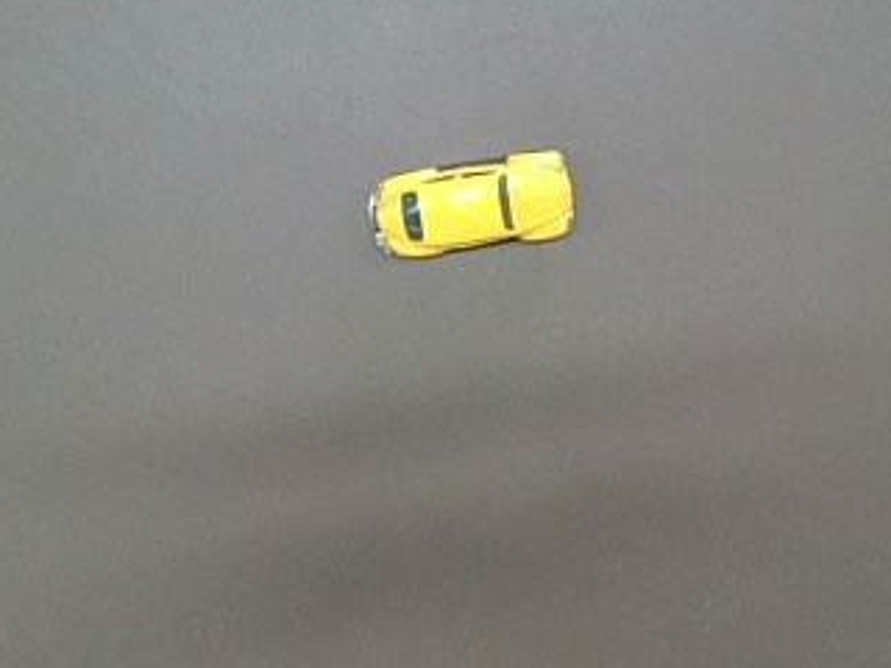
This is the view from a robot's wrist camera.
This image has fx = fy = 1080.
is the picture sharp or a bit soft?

a bit soft and grainy

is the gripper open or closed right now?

can't tell, the gripper isn't visible in this photo.

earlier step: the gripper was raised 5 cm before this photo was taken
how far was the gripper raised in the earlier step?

5 cm

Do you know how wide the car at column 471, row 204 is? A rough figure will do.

Probably around 4 cm.

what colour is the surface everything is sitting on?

it's a plain brownish grey.

